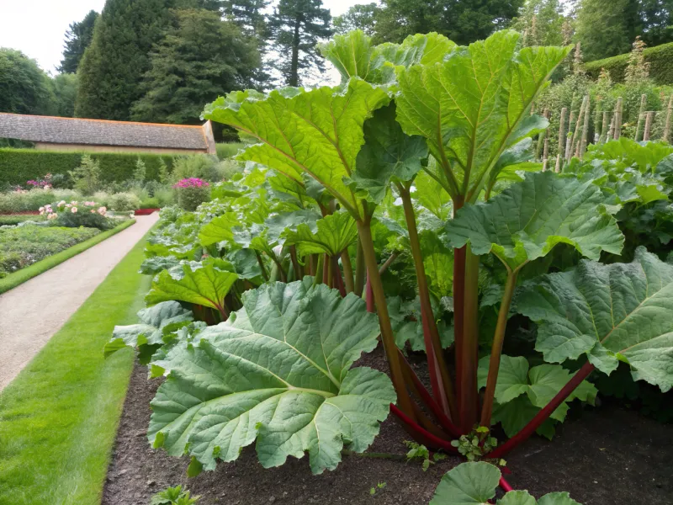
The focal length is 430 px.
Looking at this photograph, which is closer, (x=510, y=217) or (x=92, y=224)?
(x=510, y=217)

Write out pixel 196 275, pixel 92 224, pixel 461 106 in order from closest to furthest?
pixel 461 106 < pixel 196 275 < pixel 92 224

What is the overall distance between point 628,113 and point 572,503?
38.2 ft

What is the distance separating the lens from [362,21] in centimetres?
3170

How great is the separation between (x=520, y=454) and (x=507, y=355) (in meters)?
0.34

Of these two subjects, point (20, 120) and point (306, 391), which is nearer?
point (306, 391)

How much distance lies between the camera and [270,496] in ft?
4.66

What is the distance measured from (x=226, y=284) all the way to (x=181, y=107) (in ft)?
107

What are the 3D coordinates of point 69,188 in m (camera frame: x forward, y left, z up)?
(20.72, 12.78, 3.04)

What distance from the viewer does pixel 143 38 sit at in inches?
1299

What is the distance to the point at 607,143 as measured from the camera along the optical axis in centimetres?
244

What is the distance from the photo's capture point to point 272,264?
262cm

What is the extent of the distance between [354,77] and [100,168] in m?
23.6

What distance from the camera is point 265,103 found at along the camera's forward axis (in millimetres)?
1066

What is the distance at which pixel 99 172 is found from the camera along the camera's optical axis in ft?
66.5

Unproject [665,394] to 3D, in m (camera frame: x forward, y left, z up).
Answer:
(1.59, -1.21, -0.52)

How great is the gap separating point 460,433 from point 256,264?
1298 millimetres

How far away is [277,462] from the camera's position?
1011 mm

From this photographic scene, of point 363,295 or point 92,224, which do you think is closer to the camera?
point 363,295

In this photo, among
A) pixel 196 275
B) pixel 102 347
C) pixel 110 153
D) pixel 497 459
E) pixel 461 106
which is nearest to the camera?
pixel 461 106

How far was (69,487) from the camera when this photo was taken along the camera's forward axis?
5.40 feet

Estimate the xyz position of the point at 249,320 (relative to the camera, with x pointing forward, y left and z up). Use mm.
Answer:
(1416, 285, -222)

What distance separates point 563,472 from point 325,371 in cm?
83
